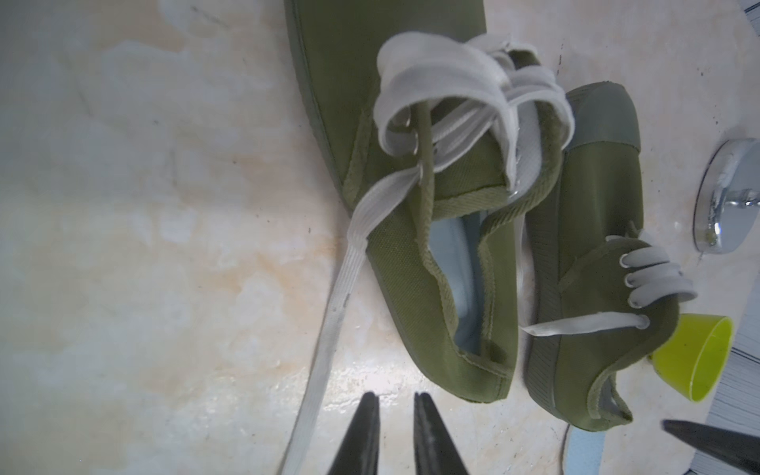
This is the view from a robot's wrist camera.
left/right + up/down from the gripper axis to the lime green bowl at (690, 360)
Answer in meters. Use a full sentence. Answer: To center the lime green bowl at (690, 360) on the tool axis, the gripper moves 0.365 meters to the right and 0.167 meters down.
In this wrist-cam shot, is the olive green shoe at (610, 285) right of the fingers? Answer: Yes.
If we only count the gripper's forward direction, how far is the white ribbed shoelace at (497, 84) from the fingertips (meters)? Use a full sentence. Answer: Projected onto the approach axis, the distance from the fingertips to the white ribbed shoelace at (497, 84) comes to 0.036 meters.
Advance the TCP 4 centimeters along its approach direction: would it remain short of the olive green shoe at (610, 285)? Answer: Yes.
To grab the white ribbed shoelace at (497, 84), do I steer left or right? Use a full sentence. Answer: With the gripper as reference, the white ribbed shoelace at (497, 84) sits to the right.
